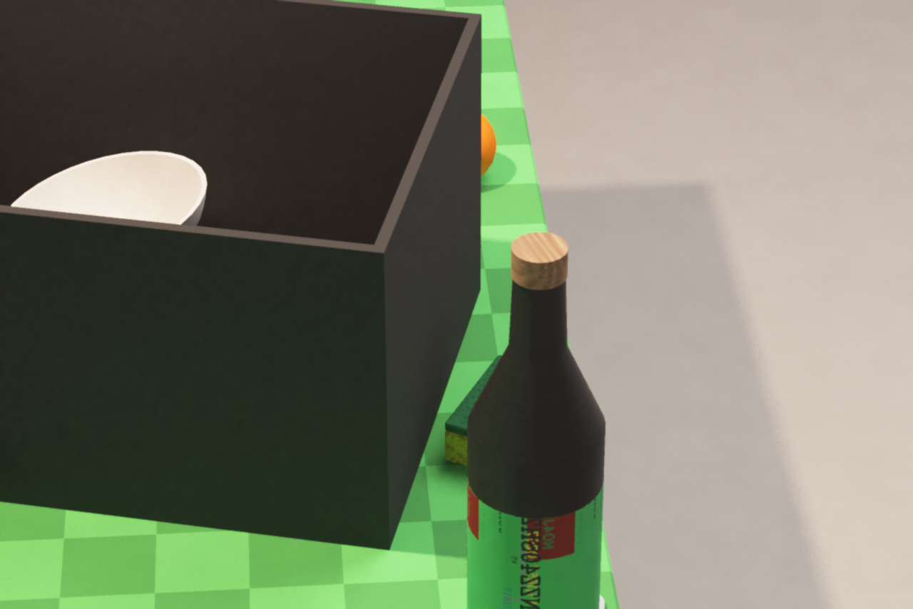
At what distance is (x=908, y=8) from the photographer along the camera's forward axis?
12.431 feet

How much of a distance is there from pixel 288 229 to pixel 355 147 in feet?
0.293

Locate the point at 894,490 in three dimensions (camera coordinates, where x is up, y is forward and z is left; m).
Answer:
(-0.194, 2.895, -0.459)

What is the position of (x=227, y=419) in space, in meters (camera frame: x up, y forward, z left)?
(-0.070, 1.688, 0.140)

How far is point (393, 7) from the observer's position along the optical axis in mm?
1850

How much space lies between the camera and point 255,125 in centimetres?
191.7

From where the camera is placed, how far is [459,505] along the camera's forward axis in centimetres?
175.7

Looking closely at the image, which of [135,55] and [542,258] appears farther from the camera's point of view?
[135,55]

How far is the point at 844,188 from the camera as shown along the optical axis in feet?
11.147

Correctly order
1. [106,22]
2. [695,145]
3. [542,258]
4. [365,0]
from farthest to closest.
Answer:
[695,145] > [365,0] > [106,22] > [542,258]

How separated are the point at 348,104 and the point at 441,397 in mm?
213

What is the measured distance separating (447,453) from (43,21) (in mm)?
419

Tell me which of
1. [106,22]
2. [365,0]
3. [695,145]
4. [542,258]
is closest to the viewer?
[542,258]

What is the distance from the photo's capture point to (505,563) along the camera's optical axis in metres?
1.527

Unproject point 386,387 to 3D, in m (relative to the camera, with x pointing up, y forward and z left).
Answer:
(-0.050, 1.652, 0.042)

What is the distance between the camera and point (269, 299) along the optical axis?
5.354ft

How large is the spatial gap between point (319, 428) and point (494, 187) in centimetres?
44.7

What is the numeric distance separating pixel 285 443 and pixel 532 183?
46.1 cm

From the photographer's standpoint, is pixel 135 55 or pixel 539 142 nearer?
pixel 135 55

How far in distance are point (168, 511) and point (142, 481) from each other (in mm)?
27

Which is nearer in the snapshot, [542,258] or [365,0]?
[542,258]

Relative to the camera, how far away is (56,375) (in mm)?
1696

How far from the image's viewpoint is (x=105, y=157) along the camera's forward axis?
1851 millimetres
